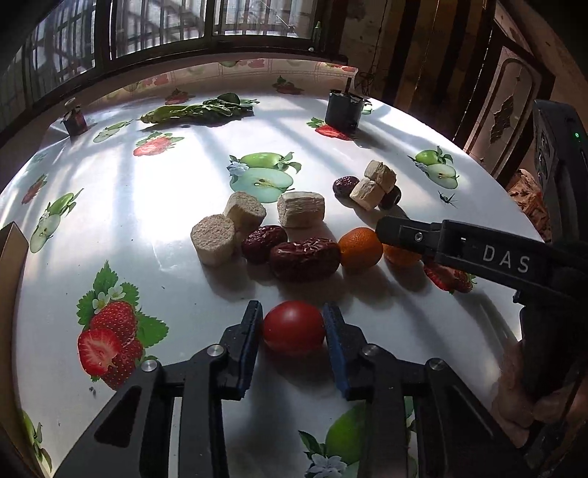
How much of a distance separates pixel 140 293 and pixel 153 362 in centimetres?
7.5

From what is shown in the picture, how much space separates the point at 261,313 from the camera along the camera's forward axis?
11.7 centimetres

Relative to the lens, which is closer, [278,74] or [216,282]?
[216,282]

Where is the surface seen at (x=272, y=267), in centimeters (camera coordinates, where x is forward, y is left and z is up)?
(13.3, 1.2, -1.2)

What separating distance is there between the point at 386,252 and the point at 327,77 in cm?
55.2

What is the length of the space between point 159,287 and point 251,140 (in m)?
0.212

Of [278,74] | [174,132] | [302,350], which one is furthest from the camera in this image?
[278,74]

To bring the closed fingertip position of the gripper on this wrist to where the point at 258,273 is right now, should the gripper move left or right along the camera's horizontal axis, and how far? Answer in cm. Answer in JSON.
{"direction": "left", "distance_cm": 2.2}

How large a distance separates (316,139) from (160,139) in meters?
0.223

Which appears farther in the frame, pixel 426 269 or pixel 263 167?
pixel 263 167

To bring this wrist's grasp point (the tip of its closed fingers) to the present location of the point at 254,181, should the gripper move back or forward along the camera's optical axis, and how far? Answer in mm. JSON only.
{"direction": "forward", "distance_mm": 75}

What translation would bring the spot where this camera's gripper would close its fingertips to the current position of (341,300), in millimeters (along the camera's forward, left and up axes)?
(9, -31, 1)

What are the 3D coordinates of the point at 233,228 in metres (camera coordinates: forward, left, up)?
(0.133, 0.036, 0.011)

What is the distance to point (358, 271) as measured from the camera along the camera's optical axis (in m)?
0.154

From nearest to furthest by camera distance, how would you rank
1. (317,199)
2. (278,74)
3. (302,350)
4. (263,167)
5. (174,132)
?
1. (302,350)
2. (317,199)
3. (263,167)
4. (174,132)
5. (278,74)

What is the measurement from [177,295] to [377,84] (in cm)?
151.7

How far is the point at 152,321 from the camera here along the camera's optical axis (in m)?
0.112

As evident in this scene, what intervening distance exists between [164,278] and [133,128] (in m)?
0.344

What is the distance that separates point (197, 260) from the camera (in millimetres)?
144

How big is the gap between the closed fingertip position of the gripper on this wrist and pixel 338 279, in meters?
0.038

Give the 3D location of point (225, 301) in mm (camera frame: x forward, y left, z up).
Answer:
(129, 41, -32)

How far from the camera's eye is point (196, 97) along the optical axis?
390mm

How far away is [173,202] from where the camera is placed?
17.5 cm

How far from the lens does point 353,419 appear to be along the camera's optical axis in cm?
9.3

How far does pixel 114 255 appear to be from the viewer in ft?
0.440

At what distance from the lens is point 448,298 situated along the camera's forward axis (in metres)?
0.147

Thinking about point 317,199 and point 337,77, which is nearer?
point 317,199
